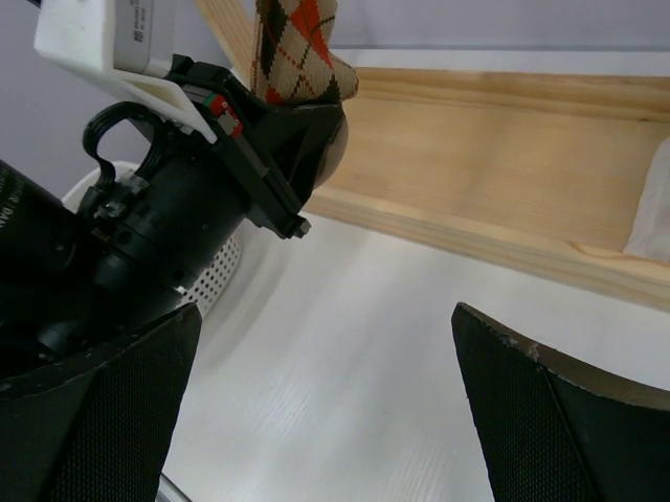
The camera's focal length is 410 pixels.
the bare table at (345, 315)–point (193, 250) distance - 0.29 m.
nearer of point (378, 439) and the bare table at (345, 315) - Point (378, 439).
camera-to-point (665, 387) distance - 0.33 m.
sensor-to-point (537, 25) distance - 0.58 m.
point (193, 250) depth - 0.20 m.
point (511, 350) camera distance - 0.10 m.
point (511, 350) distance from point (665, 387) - 0.32 m.
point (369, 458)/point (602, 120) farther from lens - Point (602, 120).
